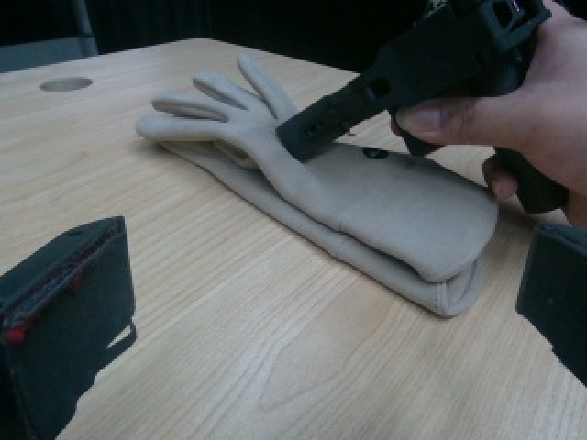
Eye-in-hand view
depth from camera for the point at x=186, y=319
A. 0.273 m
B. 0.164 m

B.

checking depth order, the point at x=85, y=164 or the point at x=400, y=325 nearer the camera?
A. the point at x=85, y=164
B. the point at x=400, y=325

B.

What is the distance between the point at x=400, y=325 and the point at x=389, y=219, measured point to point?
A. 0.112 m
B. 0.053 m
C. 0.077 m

B.

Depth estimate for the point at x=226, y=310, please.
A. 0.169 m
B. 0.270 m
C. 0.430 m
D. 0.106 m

A.

